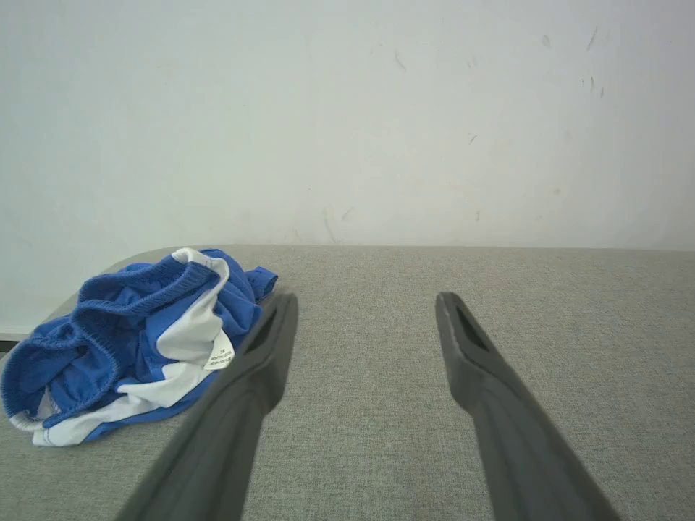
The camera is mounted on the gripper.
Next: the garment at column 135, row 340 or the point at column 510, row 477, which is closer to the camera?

The nearer one is the point at column 510, row 477.

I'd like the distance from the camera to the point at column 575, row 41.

44.3 cm.

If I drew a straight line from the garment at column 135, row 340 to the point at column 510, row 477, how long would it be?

Around 28.8 cm.

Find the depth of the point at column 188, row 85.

It's 54.0 cm away.

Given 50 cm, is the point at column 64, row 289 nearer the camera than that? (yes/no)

no

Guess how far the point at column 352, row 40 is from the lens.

Roughly 48.1 cm.

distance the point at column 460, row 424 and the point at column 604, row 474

Looks like 9.0 cm.

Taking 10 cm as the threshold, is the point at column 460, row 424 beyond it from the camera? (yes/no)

yes

